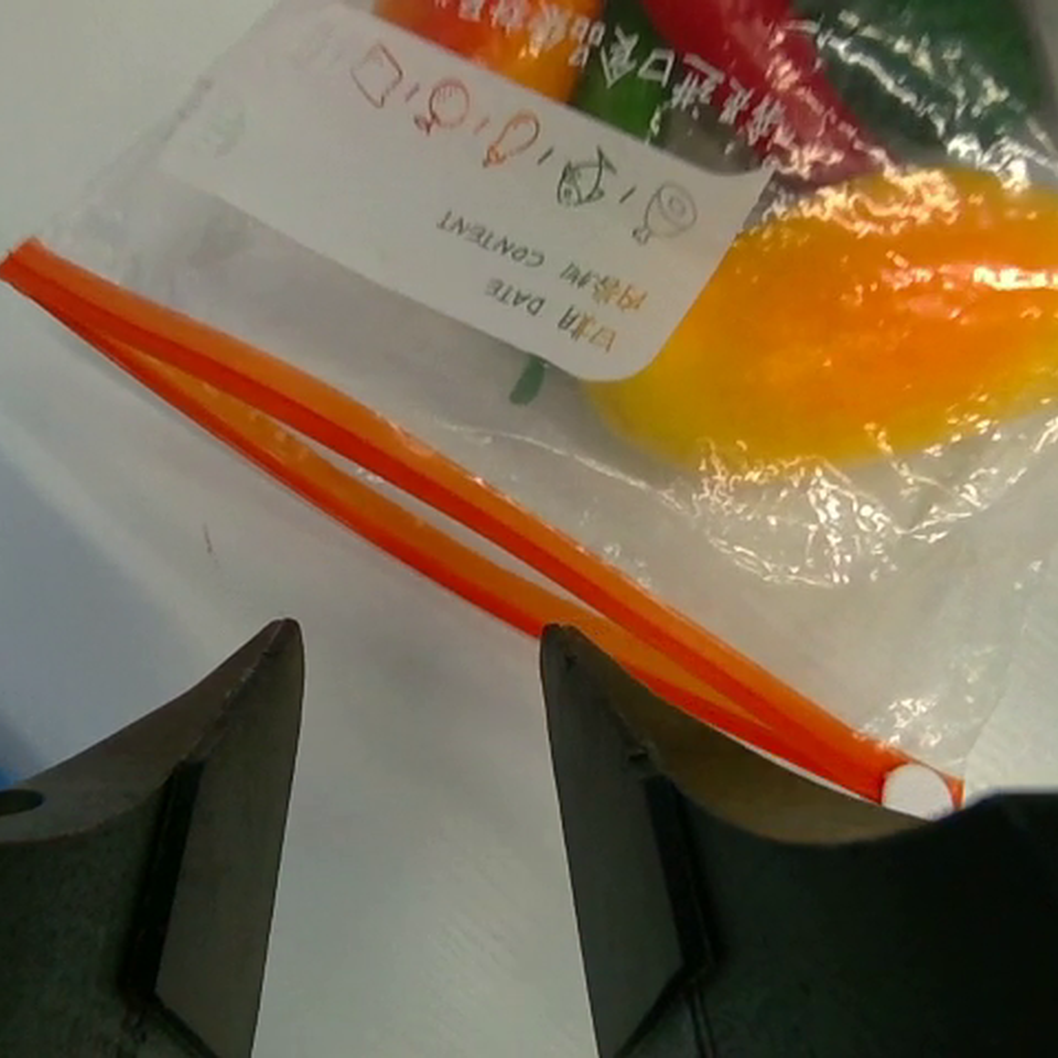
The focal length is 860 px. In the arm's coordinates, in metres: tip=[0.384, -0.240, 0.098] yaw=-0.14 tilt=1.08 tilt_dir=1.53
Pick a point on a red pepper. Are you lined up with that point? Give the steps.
Red pepper: at (792, 115)
Where the gripper would land if lowered straight down: (486, 672)
Offset right in the image ≈ 0.079 m
Offset up in the image ≈ 0.129 m
Image right, in the arm's axes = (cos(yaw), sin(yaw)) = (cos(-0.14), sin(-0.14)) = (0.990, -0.140)
Image up, in the arm's axes = (-sin(yaw), cos(yaw)) = (0.140, 0.990)
Move = offset right × image right + offset up × image up = 0.079 × (0.990, -0.140) + 0.129 × (0.140, 0.990) = (0.096, 0.117) m
Goal = tip + move = (0.384, -0.240) + (0.096, 0.117) = (0.480, -0.123) m
Length of the move = √(0.096² + 0.117²) = 0.151 m
Lined up (within 0.02 m)? 0.151 ≥ 0.02, so no
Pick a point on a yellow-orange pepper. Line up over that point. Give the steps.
Yellow-orange pepper: at (913, 309)
Where the gripper would land if lowered straight down: (486, 672)
Offset right in the image ≈ 0.105 m
Offset up in the image ≈ 0.082 m
Image right, in the arm's axes = (cos(yaw), sin(yaw)) = (cos(-0.14), sin(-0.14)) = (0.990, -0.140)
Image up, in the arm's axes = (-sin(yaw), cos(yaw)) = (0.140, 0.990)
Move = offset right × image right + offset up × image up = 0.105 × (0.990, -0.140) + 0.082 × (0.140, 0.990) = (0.115, 0.066) m
Goal = tip + move = (0.384, -0.240) + (0.115, 0.066) = (0.499, -0.174) m
Length of the move = √(0.115² + 0.066²) = 0.133 m
Lined up before the move (within 0.02 m)? 0.133 ≥ 0.02, so no
